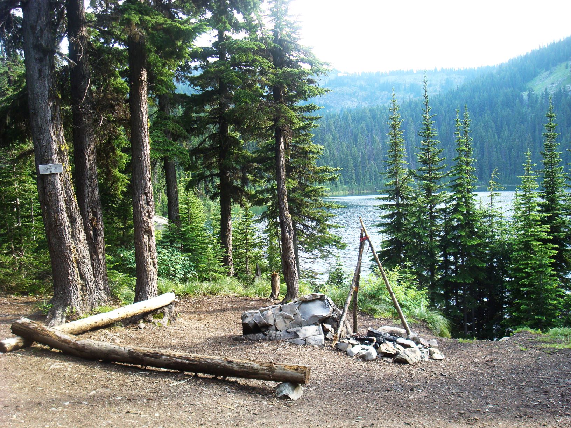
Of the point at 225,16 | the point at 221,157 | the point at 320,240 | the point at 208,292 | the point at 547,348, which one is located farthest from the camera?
the point at 320,240

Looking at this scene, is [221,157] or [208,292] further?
[221,157]

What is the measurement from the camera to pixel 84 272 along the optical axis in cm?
685

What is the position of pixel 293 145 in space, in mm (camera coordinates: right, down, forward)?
(343, -2967, 16016)

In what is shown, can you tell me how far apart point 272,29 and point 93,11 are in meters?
5.24

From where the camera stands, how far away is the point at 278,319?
6.87 meters

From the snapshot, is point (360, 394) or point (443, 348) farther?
point (443, 348)

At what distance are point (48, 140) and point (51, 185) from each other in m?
0.78

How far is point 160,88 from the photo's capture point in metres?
11.2

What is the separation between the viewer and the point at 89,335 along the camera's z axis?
6.02 meters

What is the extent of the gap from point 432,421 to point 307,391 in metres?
1.48

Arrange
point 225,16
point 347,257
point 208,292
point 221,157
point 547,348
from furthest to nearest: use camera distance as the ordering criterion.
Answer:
point 347,257 → point 221,157 → point 208,292 → point 225,16 → point 547,348

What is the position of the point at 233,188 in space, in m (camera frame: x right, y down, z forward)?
(-2.14, -1.05, 15.00)

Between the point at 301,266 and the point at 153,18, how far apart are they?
23.0 meters

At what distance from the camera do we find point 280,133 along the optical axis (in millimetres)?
11344

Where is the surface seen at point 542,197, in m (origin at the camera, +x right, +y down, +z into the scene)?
(13.45, -0.89, 19.20)

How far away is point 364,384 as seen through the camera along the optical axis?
5094mm

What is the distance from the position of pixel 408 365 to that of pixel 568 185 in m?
19.7

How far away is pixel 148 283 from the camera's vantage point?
292 inches

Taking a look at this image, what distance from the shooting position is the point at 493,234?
21234 mm

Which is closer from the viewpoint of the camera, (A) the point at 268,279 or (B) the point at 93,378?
(B) the point at 93,378

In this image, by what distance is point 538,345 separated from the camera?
718cm

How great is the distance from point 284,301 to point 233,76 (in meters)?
7.12
